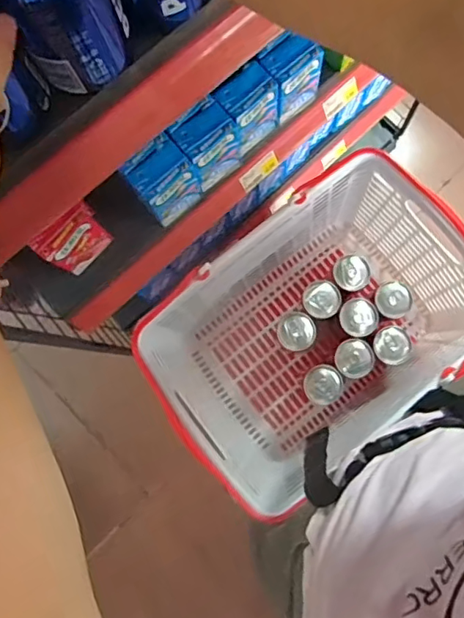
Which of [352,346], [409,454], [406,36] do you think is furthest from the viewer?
[352,346]

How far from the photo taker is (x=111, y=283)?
0.697 metres

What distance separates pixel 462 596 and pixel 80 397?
1238mm

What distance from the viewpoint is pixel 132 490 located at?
4.583 feet

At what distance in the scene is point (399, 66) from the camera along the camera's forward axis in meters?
0.202

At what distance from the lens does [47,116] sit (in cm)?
34.4

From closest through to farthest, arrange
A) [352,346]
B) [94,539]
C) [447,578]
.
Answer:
[447,578]
[352,346]
[94,539]

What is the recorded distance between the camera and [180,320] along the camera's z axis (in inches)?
30.76

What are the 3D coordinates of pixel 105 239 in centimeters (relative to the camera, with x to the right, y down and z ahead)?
(-15.3, -8.6, 65.7)

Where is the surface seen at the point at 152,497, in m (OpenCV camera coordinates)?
(-0.198, 0.471, 1.408)

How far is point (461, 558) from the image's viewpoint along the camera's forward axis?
0.819ft

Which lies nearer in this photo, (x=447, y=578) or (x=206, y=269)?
(x=447, y=578)

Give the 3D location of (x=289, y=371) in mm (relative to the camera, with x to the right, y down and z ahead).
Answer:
(98, 103, 903)

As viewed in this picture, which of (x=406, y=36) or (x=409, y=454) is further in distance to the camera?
(x=409, y=454)

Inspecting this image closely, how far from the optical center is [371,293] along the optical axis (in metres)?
0.759

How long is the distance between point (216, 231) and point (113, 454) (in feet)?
2.350

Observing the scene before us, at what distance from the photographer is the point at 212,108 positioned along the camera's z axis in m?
0.584

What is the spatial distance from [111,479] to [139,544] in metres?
0.169

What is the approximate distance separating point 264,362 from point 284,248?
197 mm

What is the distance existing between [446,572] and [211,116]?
1.594 feet

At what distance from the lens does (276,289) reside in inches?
36.27

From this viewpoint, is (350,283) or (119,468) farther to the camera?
(119,468)

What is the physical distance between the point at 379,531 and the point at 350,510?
2.01 inches
